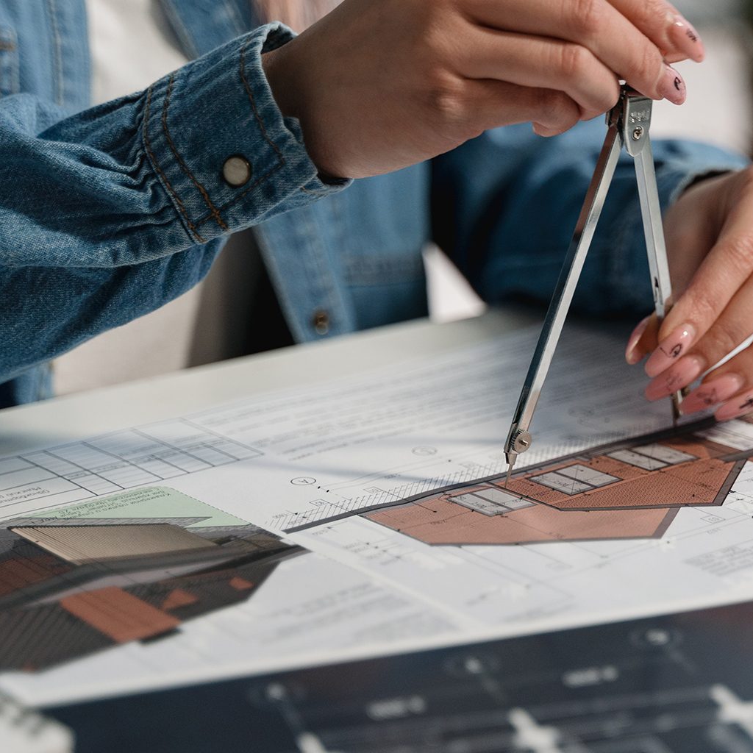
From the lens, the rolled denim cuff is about sixty-one centimetres away.
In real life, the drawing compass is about fifteen centimetres long.
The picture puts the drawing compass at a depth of sixty-four centimetres.
